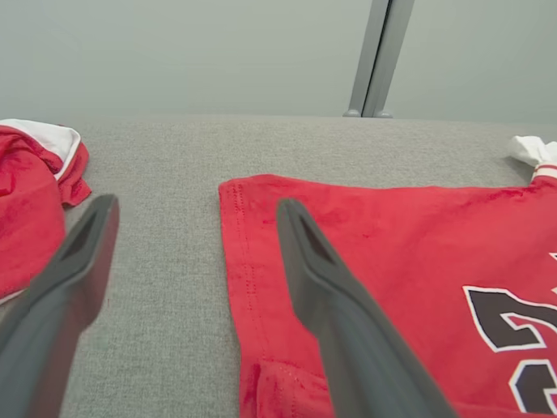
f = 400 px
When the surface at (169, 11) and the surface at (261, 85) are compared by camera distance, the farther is the surface at (261, 85).
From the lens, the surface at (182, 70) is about 0.781 m away.
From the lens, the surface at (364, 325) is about 0.075 m away.
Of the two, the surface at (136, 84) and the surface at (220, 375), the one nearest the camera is the surface at (220, 375).
